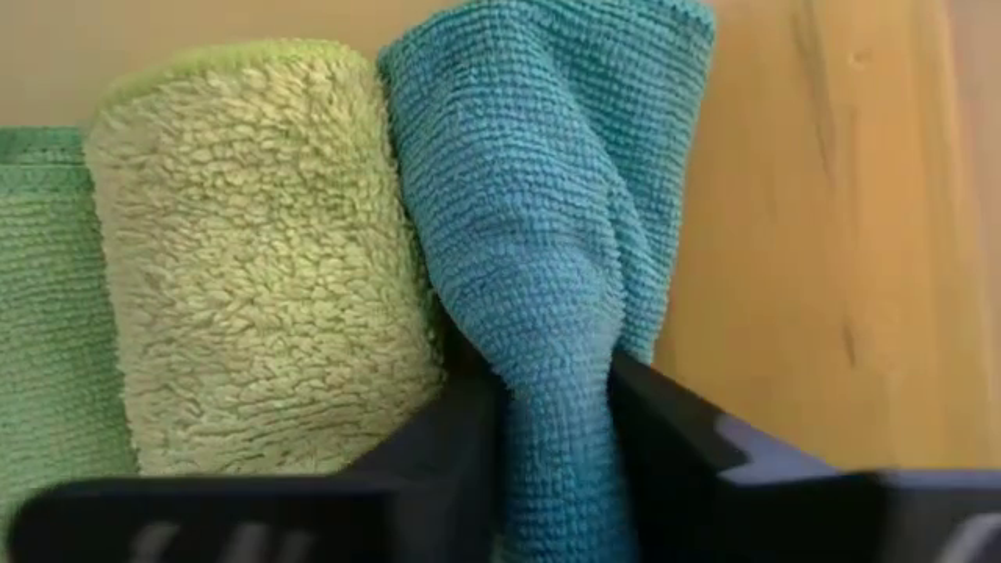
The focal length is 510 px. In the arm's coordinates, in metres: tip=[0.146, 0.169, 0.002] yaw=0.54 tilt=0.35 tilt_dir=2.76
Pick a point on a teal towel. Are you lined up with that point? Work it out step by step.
Teal towel: at (546, 249)
Spot straight below the gripper: (551, 369)
Gap right in the picture ~ 0.002 m
Gap up in the picture ~ 0.026 m
Picture right, in the arm's axes = (cos(yaw), sin(yaw)) = (cos(0.54), sin(0.54)) = (0.858, 0.514)
Picture up, in the arm's axes = (-sin(yaw), cos(yaw)) = (-0.514, 0.858)
Move = gap right * picture right + gap up * picture up = 0.002 * (0.858, 0.514) + 0.026 * (-0.514, 0.858) = (-0.012, 0.023) m
Goal = tip + move = (0.146, 0.169) + (-0.012, 0.023) = (0.134, 0.192) m
Length of the move = sqrt((-0.012)**2 + 0.023**2) = 0.026 m
Lined up (within 0.02 m)? 0.026 >= 0.02, so no
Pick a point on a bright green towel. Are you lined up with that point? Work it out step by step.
Bright green towel: at (46, 297)
Spot straight below the gripper: (551, 369)
Gap right in the picture ~ -0.109 m
Gap up in the picture ~ 0.014 m
Picture right, in the arm's axes = (cos(yaw), sin(yaw)) = (cos(0.54), sin(0.54)) = (0.858, 0.514)
Picture up, in the arm's axes = (-sin(yaw), cos(yaw)) = (-0.514, 0.858)
Move = gap right * picture right + gap up * picture up = -0.109 * (0.858, 0.514) + 0.014 * (-0.514, 0.858) = (-0.101, -0.044) m
Goal = tip + move = (0.146, 0.169) + (-0.101, -0.044) = (0.045, 0.125) m
Length of the move = sqrt((-0.101)**2 + (-0.044)**2) = 0.110 m
Lined up (within 0.02 m)? 0.110 >= 0.02, so no
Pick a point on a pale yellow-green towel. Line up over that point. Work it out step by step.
Pale yellow-green towel: at (257, 257)
Spot straight below the gripper: (551, 369)
Gap right in the picture ~ -0.048 m
Gap up in the picture ~ 0.024 m
Picture right, in the arm's axes = (cos(yaw), sin(yaw)) = (cos(0.54), sin(0.54)) = (0.858, 0.514)
Picture up, in the arm's axes = (-sin(yaw), cos(yaw)) = (-0.514, 0.858)
Move = gap right * picture right + gap up * picture up = -0.048 * (0.858, 0.514) + 0.024 * (-0.514, 0.858) = (-0.054, -0.004) m
Goal = tip + move = (0.146, 0.169) + (-0.054, -0.004) = (0.092, 0.165) m
Length of the move = sqrt((-0.054)**2 + (-0.004)**2) = 0.054 m
Lined up already (within 0.02 m)? 0.054 >= 0.02, so no
